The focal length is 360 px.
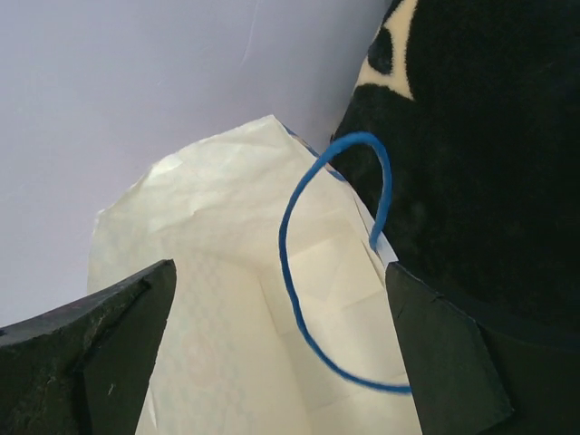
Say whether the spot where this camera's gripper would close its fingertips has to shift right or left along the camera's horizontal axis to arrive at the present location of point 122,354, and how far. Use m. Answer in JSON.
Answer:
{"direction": "left", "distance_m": 0.045}

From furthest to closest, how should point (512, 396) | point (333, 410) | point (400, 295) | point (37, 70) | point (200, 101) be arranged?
point (333, 410) → point (200, 101) → point (37, 70) → point (400, 295) → point (512, 396)

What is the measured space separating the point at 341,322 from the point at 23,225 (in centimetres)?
39.9

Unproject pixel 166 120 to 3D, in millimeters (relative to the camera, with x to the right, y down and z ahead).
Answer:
(-132, -107, 378)

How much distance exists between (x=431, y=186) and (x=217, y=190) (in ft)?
0.539

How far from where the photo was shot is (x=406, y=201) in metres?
0.273

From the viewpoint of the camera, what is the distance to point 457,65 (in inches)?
8.84

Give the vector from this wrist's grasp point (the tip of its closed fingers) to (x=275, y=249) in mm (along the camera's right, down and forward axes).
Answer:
(-14, 18, 314)

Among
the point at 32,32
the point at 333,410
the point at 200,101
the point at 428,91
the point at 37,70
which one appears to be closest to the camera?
the point at 428,91

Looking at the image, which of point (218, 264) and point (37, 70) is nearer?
point (37, 70)

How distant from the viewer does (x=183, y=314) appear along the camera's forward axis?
0.308 m

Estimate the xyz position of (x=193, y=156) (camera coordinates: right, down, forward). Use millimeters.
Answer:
(-68, -45, 251)

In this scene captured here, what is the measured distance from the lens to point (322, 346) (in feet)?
1.454

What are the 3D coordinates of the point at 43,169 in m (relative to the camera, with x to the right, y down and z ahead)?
(-0.256, -0.052, 0.364)

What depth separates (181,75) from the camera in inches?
13.49

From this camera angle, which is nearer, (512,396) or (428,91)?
(512,396)

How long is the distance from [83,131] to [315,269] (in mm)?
311

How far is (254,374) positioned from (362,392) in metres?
0.134

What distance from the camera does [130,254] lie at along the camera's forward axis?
0.899ft

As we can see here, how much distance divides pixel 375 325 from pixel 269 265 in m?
0.162

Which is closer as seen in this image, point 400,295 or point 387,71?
point 400,295

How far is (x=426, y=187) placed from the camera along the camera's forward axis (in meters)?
0.251

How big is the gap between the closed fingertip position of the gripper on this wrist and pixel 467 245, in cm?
14.2

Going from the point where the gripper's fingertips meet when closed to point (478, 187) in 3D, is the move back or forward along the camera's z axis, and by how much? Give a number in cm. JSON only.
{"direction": "forward", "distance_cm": 6.9}

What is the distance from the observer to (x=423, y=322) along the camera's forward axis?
0.362 feet

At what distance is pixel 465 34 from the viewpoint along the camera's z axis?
0.721 feet

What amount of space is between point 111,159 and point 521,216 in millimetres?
385
